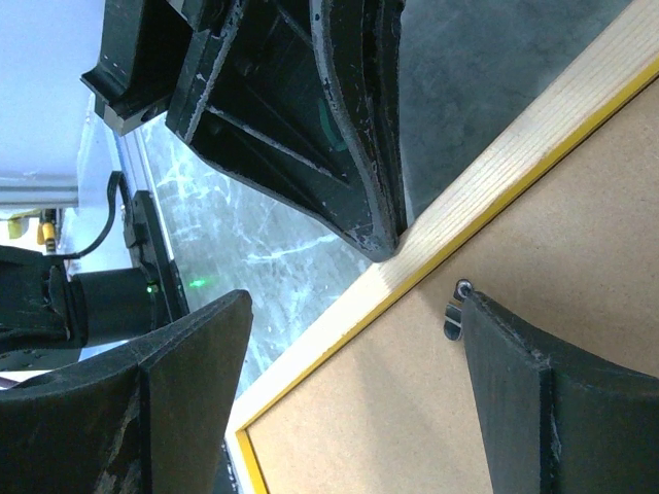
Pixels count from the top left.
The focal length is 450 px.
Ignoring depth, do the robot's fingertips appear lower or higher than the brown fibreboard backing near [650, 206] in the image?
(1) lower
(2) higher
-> 1
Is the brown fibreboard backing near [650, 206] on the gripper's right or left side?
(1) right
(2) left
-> 1
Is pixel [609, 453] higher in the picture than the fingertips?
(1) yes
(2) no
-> 2
